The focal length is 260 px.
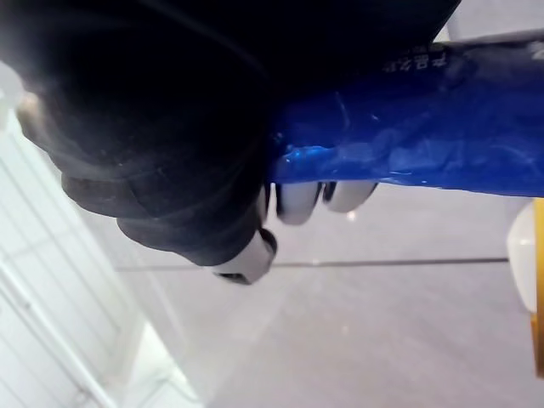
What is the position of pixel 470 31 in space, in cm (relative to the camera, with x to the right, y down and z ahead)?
(22.2, -19.7, 27.2)

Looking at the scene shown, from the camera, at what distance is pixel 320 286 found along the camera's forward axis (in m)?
0.528

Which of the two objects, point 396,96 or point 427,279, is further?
point 427,279

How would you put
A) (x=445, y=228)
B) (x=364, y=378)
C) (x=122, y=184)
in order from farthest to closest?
(x=364, y=378), (x=445, y=228), (x=122, y=184)

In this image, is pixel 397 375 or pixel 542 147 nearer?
pixel 542 147

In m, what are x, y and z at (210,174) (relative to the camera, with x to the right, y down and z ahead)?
(-0.014, -0.010, 0.066)

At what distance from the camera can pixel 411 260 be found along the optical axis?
410 millimetres

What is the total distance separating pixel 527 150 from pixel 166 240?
0.330 ft

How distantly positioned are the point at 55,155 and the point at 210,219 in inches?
1.64

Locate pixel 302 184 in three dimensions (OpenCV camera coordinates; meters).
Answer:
(0.013, -0.010, 0.091)

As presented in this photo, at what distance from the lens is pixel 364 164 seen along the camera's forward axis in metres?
0.078

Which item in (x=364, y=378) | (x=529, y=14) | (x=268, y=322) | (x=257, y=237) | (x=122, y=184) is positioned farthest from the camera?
(x=268, y=322)

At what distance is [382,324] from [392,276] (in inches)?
4.46

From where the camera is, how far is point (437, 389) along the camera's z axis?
0.489 m

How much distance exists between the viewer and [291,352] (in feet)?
2.243

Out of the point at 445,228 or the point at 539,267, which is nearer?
the point at 539,267

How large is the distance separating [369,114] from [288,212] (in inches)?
1.84

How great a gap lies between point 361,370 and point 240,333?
1.162 ft

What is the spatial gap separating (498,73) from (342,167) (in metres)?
0.045

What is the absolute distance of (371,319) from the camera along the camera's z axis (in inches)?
19.51

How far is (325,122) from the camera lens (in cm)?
7.7

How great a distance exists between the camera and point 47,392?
51.97 inches

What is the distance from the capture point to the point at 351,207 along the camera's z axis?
105 millimetres
